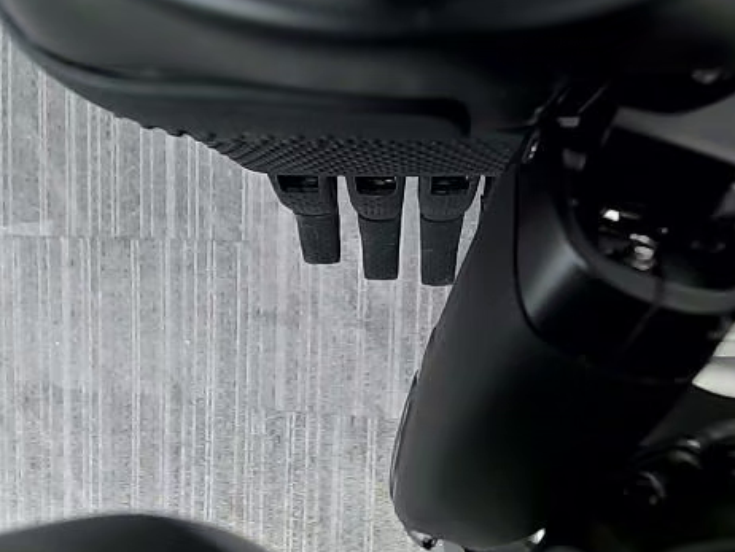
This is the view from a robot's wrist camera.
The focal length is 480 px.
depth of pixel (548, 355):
6.3 centimetres.
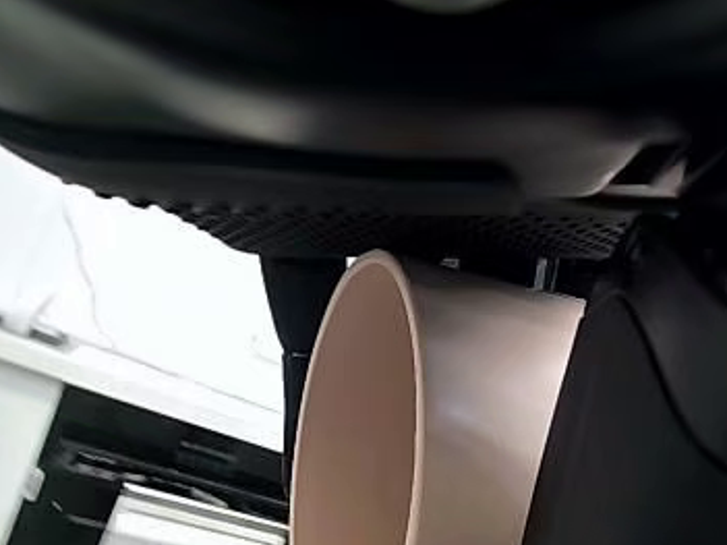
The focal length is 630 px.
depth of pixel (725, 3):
4.5 centimetres.
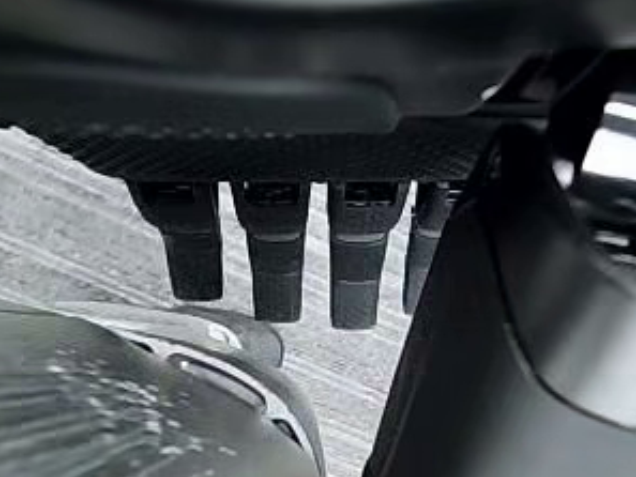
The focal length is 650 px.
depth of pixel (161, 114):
6.8 centimetres.
